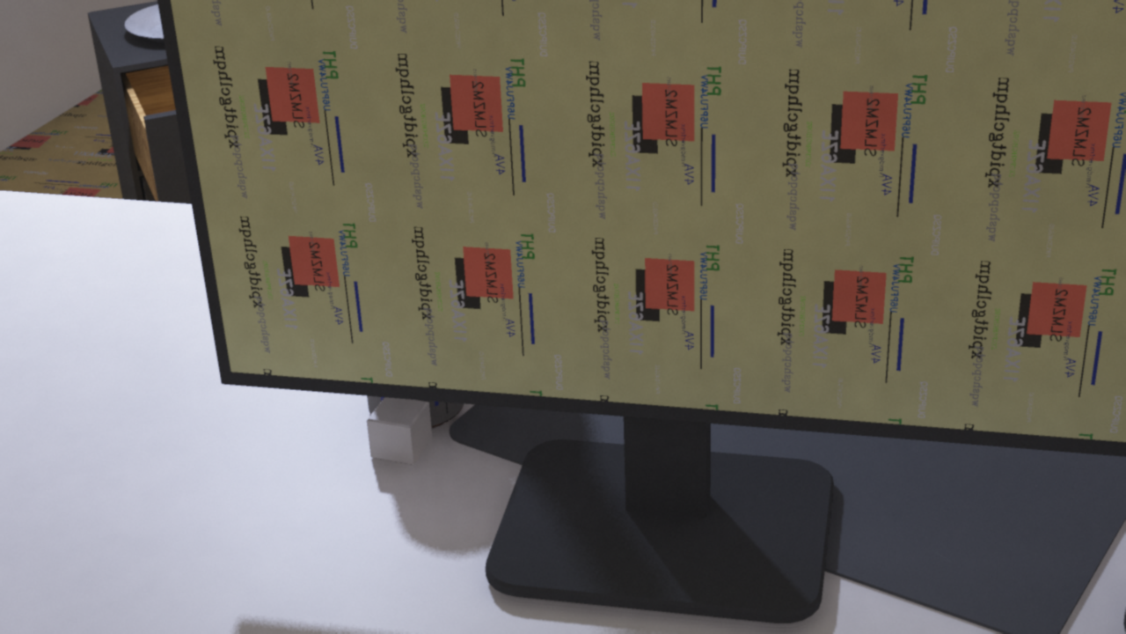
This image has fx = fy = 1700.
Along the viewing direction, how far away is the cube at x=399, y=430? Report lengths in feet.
I'd say 4.0 feet.
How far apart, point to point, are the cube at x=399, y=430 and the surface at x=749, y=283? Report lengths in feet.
I'd say 1.0 feet.
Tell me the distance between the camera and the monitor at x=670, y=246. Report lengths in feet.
Its depth is about 3.4 feet.
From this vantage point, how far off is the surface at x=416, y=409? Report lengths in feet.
The depth is 4.1 feet.
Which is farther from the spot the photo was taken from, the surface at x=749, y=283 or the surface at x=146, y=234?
The surface at x=146, y=234 is further away.
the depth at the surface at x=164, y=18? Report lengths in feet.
Depth: 3.4 feet.
